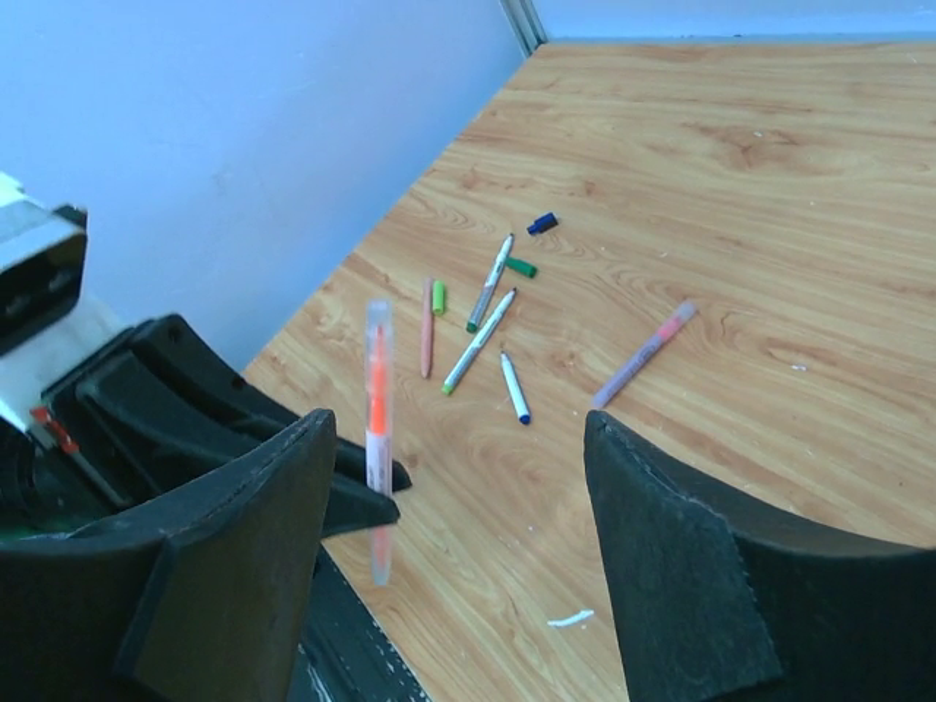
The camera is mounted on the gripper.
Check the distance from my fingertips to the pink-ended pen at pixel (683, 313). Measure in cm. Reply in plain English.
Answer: The fingertips are 38.1 cm from the pink-ended pen at pixel (683, 313).
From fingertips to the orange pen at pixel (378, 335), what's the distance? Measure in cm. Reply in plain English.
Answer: Around 4.9 cm, I'd say.
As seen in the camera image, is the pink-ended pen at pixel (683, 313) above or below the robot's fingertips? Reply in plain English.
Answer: In the camera image, the pink-ended pen at pixel (683, 313) is above the robot's fingertips.
